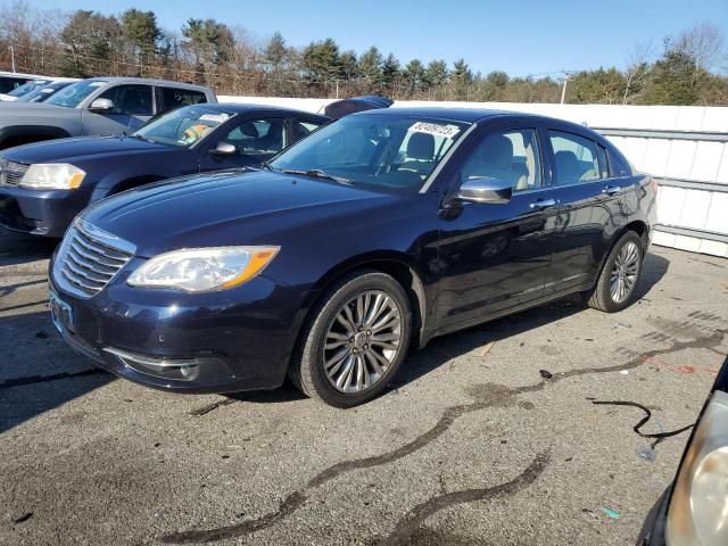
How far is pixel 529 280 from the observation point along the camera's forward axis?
171 inches

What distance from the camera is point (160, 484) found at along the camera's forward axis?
2674 mm

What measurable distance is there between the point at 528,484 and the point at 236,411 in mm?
1568

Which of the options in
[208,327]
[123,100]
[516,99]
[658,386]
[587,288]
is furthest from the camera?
[516,99]

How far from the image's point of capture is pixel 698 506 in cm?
139

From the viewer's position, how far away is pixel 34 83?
11.9 metres

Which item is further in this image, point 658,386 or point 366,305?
point 658,386

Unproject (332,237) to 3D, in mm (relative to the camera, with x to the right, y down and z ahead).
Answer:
(-163, -187, 3182)

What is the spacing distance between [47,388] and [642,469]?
321cm

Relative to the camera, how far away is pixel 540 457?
3.07 m

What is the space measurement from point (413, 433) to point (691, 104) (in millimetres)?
27710

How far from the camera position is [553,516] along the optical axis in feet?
8.59

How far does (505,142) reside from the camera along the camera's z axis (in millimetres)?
4227

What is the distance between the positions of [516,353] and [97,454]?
286cm

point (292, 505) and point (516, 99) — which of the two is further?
point (516, 99)

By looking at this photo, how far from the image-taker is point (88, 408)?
10.7 ft

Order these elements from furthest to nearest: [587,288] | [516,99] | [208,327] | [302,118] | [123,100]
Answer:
[516,99]
[123,100]
[302,118]
[587,288]
[208,327]

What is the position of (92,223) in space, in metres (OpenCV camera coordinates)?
(-1.49, -0.27, 3.35)

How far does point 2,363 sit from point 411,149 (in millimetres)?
2874

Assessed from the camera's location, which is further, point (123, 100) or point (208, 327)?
point (123, 100)

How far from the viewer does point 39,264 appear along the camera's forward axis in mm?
5895

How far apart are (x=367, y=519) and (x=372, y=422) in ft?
2.67

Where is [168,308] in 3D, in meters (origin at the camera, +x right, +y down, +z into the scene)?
(-0.90, 0.16, 2.80)
